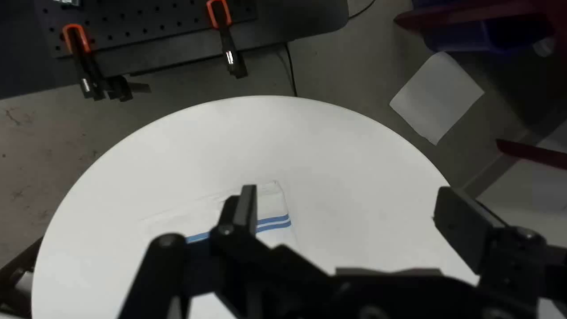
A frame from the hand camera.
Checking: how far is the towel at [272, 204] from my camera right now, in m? About 0.615 meters.
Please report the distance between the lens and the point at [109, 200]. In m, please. About 0.594 meters.
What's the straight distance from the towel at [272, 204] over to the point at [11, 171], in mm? About 1253 millimeters.
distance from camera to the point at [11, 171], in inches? About 51.0 inches.
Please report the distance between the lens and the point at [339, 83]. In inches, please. About 52.4 inches.
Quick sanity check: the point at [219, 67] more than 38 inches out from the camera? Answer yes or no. Yes.
